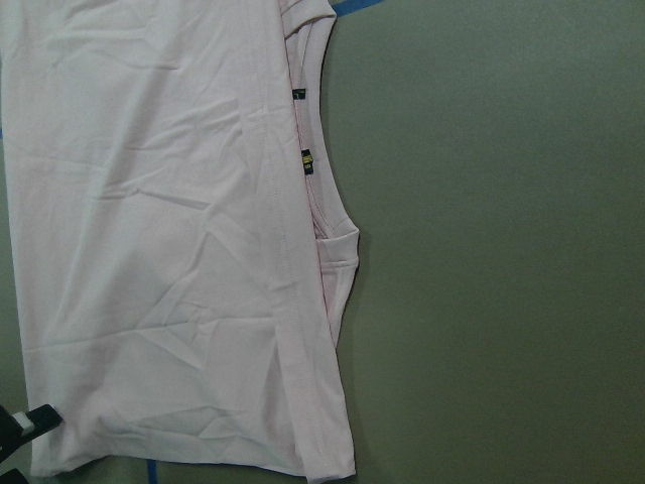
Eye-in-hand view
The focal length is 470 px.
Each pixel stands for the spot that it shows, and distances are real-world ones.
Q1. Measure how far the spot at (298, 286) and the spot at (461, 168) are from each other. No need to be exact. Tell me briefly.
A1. Around 133 mm, point to point.

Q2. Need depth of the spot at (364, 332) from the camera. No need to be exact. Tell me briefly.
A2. About 314 mm from the camera.

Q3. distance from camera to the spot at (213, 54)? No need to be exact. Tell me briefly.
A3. The camera is 359 mm from the spot at (213, 54).

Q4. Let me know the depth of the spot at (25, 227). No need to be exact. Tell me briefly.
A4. Maybe 438 mm.

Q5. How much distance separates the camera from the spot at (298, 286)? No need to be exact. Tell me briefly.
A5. It's about 325 mm away.

